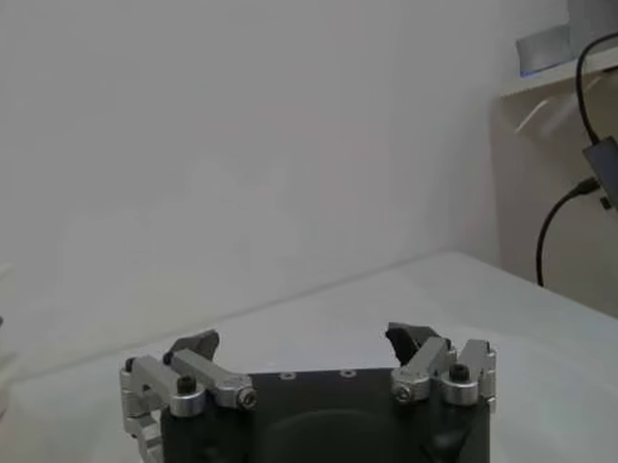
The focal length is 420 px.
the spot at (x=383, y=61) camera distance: 58 cm
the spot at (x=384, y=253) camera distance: 64 cm
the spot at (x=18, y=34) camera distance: 54 cm
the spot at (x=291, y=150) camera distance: 60 cm
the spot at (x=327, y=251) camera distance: 63 cm
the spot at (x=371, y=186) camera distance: 62 cm
